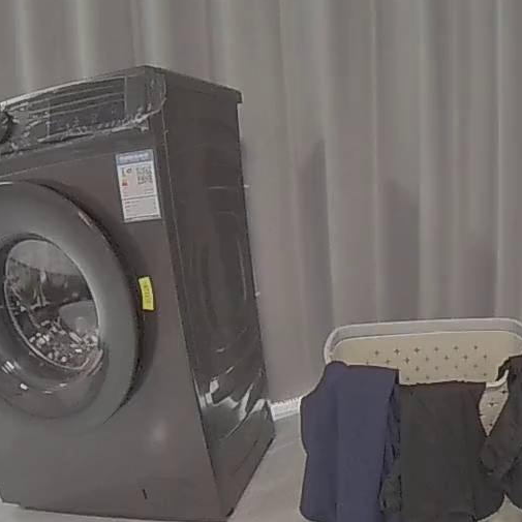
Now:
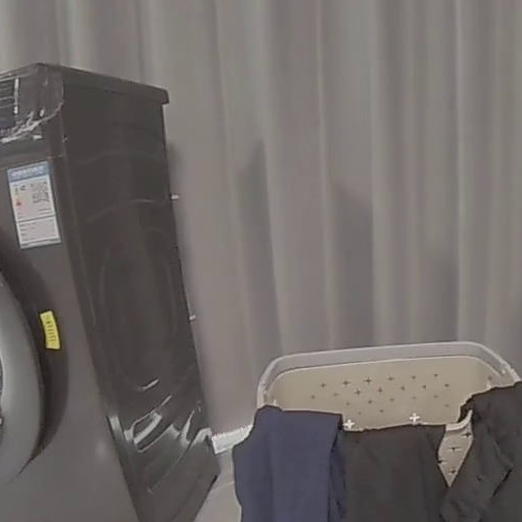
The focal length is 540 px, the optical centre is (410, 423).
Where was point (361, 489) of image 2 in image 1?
[412, 434]
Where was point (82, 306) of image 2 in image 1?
[175, 274]
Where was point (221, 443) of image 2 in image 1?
[278, 411]
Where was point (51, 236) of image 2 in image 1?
[152, 213]
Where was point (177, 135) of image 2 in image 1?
[247, 132]
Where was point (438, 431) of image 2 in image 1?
[479, 387]
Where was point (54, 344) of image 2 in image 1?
[149, 306]
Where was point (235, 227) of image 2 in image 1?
[295, 216]
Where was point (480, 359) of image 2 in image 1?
[515, 333]
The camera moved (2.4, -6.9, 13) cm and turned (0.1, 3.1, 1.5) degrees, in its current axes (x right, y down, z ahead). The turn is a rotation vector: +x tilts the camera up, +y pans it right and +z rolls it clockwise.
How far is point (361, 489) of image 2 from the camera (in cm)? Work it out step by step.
Match in image 1: (412, 434)
Lens distortion: small
Without the rotation = (412, 434) rotated by (-0.1, -3.1, -1.5) degrees = (383, 435)
Parallax in y = 435 - 489 = -54 px
Pixels from centre = 435 - 423 = 12 px
Depth = (focal length × move down - pixels from centre × move ahead) / parallax = (540 × (-6.9) - 12 × 13) / (-54) = (-3726 - 156) / (-54) = -3882 / (-54) = 71.9 cm
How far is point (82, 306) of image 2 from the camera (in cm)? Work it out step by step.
Match in image 1: (175, 274)
Lens distortion: too large to triangulate
Depth ≈ 67.4 cm
